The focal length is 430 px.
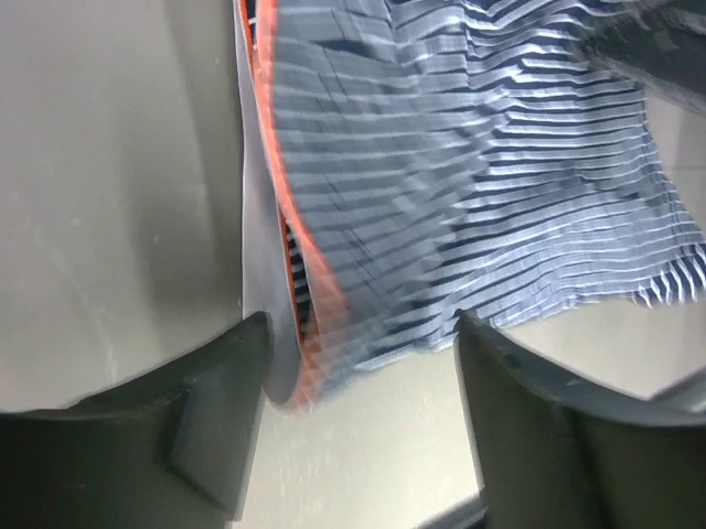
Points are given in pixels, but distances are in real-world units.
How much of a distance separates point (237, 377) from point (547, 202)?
17.8cm

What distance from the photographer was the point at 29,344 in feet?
0.414

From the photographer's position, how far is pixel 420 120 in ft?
0.561

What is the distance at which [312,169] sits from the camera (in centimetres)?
14.7

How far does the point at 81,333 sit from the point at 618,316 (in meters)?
0.318

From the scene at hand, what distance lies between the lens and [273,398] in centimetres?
16.8

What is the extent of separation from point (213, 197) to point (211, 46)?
0.048m

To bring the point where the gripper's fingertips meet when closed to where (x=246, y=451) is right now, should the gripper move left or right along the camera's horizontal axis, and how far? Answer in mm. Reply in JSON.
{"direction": "left", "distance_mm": 32}

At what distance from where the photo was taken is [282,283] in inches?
5.95

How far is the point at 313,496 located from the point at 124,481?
0.150 metres

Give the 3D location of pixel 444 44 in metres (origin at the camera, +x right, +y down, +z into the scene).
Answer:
(0.034, -0.087, 0.168)

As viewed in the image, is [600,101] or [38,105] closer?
[38,105]

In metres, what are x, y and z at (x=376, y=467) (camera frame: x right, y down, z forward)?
(0.009, 0.098, 0.208)

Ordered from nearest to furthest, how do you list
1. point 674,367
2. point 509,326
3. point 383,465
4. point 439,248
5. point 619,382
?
point 439,248
point 383,465
point 509,326
point 619,382
point 674,367

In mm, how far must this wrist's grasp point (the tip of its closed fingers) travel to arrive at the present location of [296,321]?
23

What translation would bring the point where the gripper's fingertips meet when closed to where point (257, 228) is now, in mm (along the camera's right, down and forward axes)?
(-36, -32, 2)

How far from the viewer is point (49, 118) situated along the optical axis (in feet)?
0.390

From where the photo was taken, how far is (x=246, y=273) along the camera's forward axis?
15.6cm

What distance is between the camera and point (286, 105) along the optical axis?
141mm

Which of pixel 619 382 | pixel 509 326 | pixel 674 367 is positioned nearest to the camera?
pixel 509 326

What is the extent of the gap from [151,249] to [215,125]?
0.150 feet

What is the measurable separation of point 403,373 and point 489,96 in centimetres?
13.1

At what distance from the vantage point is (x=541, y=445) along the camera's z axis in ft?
0.247

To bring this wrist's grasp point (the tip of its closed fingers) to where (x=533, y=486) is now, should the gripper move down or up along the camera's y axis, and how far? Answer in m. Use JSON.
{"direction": "down", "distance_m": 0.022}

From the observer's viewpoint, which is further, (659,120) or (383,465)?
(659,120)

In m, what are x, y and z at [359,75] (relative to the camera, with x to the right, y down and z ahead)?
(0.000, -0.068, 0.155)

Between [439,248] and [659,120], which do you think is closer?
[439,248]
